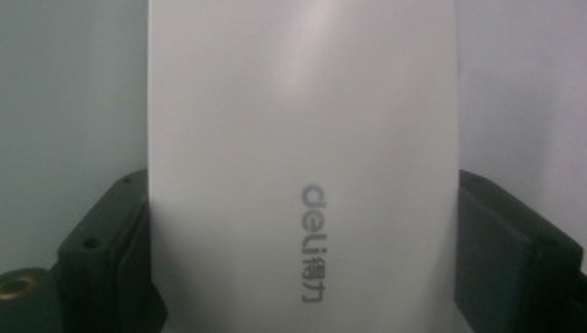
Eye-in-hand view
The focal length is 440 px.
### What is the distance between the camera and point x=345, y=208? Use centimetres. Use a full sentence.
The camera is separated from point x=345, y=208 by 8.5 centimeters.

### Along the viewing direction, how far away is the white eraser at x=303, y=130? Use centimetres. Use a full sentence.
The white eraser at x=303, y=130 is at a depth of 8.4 centimeters.

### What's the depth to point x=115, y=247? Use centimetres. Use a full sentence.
Looking through the camera, point x=115, y=247 is about 6.7 centimeters away.

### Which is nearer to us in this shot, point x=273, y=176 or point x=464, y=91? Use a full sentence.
Checking point x=273, y=176 against point x=464, y=91, the one with less depth is point x=273, y=176.

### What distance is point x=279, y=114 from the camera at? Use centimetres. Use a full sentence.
The distance from the camera to point x=279, y=114 is 8.4 centimeters.

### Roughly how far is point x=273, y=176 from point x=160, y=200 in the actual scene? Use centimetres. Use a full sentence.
Between point x=273, y=176 and point x=160, y=200, the distance is 2.2 centimeters.

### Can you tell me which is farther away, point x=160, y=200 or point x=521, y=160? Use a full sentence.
Measured from the camera, the farther of point x=160, y=200 and point x=521, y=160 is point x=521, y=160.

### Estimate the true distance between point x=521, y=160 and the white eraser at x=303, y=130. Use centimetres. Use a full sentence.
The direct distance between point x=521, y=160 and the white eraser at x=303, y=130 works out to 11.4 centimeters.

